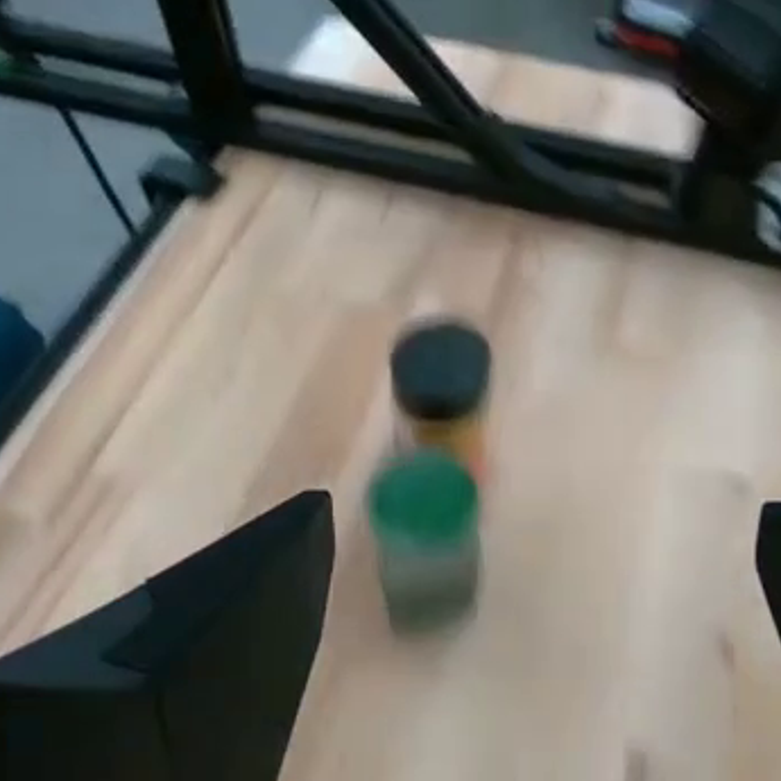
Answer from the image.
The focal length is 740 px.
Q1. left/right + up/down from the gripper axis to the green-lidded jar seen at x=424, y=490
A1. 3.3 centimeters left; 7.6 centimeters down

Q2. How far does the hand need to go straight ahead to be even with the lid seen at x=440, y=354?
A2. 20.8 centimeters

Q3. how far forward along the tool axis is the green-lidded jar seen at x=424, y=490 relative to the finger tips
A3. 16.0 centimeters

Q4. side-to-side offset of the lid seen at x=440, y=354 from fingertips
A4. 2.9 centimeters left

